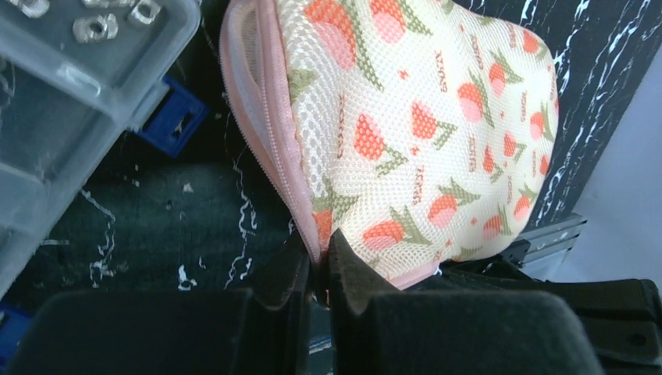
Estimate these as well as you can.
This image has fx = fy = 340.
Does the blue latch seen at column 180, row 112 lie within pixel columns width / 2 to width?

No

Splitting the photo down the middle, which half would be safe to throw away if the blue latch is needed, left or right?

Right

